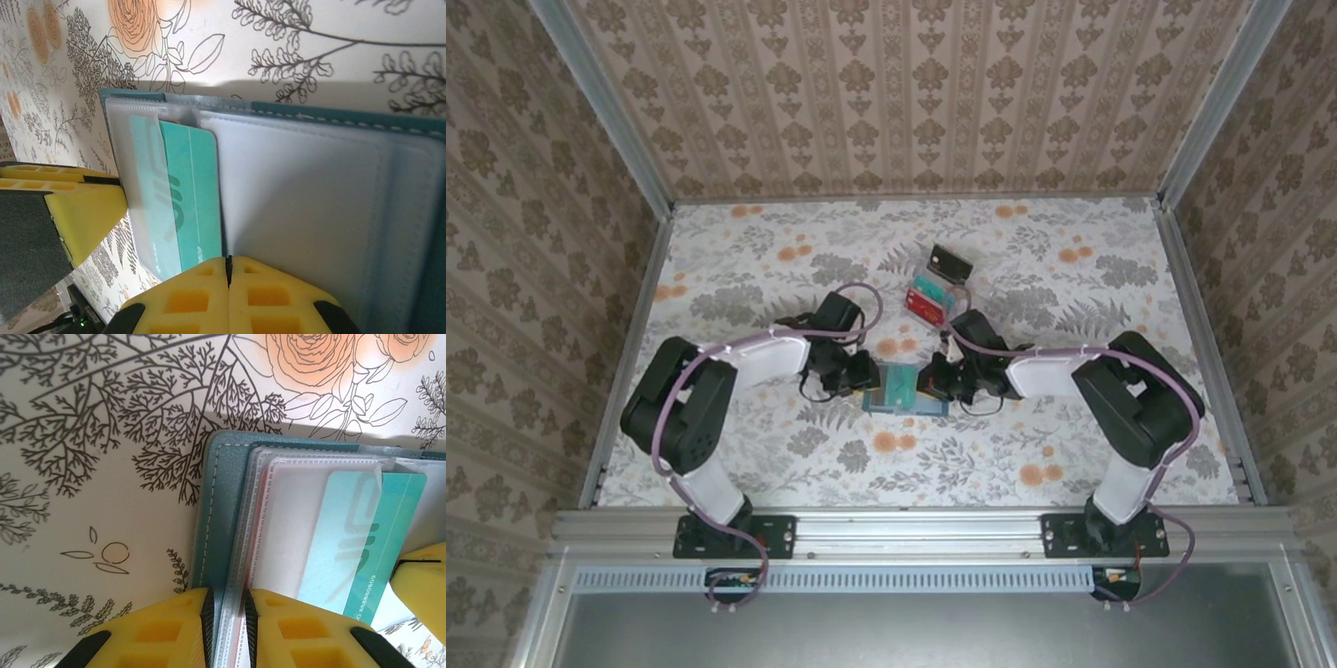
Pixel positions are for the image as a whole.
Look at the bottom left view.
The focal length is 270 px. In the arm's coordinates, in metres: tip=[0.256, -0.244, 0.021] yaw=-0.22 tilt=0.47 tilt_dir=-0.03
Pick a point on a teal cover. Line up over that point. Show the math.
Teal cover: pixel (207, 508)
Spot straight below the gripper: (230, 600)
Error right in the picture: about -0.006 m
Error up in the picture: about 0.035 m
Picture right, in the arm's axes = (cos(yaw), sin(yaw)) = (cos(-0.22), sin(-0.22)) = (0.976, -0.218)
Picture up, in the arm's axes = (-sin(yaw), cos(yaw)) = (0.218, 0.976)
Move = error right * picture right + error up * picture up = -0.006 * (0.976, -0.218) + 0.035 * (0.218, 0.976) = (0.002, 0.035) m
Target = tip + move = (0.256, -0.244) + (0.002, 0.035) = (0.258, -0.209) m
Length of the move = sqrt(0.002^2 + 0.035^2) = 0.035 m
Lined up already (within 0.02 m)? 0.035 >= 0.02, so no
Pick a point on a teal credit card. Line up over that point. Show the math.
Teal credit card: pixel (380, 536)
Spot straight below the gripper: (230, 600)
Error right in the picture: about 0.065 m
Error up in the picture: about 0.011 m
Picture right, in the arm's axes = (cos(yaw), sin(yaw)) = (cos(-0.22), sin(-0.22)) = (0.976, -0.218)
Picture up, in the arm's axes = (-sin(yaw), cos(yaw)) = (0.218, 0.976)
Move = error right * picture right + error up * picture up = 0.065 * (0.976, -0.218) + 0.011 * (0.218, 0.976) = (0.066, -0.003) m
Target = tip + move = (0.256, -0.244) + (0.066, -0.003) = (0.322, -0.247) m
Length of the move = sqrt(0.066^2 + (-0.003)^2) = 0.066 m
Lined up already (within 0.02 m)? 0.066 >= 0.02, so no
